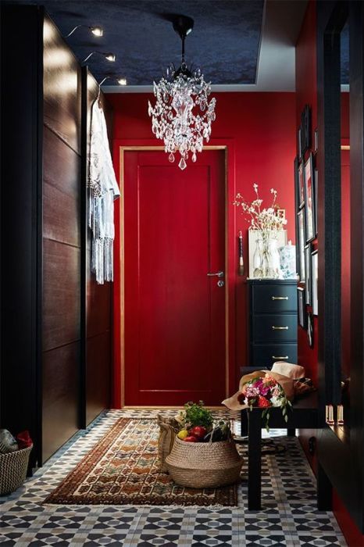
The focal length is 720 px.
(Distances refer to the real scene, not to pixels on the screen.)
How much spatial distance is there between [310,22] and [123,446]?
114 inches

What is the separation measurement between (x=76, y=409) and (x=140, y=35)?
2.61 meters

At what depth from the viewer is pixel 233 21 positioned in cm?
460

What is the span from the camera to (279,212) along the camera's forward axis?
6.14m

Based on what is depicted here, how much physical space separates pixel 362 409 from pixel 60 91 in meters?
3.14

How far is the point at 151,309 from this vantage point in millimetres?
6332

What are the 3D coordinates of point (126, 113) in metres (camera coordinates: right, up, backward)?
(-0.49, 1.41, -6.33)

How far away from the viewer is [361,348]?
209 centimetres

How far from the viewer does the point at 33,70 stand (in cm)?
401

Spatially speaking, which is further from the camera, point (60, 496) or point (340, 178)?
point (60, 496)

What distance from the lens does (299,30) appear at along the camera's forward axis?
4.64m

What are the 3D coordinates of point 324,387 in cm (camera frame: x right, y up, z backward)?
(60, -48, -301)

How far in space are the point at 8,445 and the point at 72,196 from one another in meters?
1.88

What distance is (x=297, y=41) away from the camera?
4836 mm

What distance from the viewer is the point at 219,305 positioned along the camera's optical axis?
20.6 feet

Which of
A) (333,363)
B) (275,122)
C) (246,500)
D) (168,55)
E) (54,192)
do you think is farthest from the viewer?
(275,122)

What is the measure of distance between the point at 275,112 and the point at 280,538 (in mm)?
4140

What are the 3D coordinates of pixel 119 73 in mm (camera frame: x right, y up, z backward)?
(-498, 1607, -5754)

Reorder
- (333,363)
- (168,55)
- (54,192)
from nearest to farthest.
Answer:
(333,363) → (54,192) → (168,55)

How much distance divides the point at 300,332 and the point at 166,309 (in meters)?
1.70

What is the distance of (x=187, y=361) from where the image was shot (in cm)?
630

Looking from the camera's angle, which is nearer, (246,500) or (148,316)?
(246,500)

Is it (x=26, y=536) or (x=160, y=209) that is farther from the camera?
(x=160, y=209)
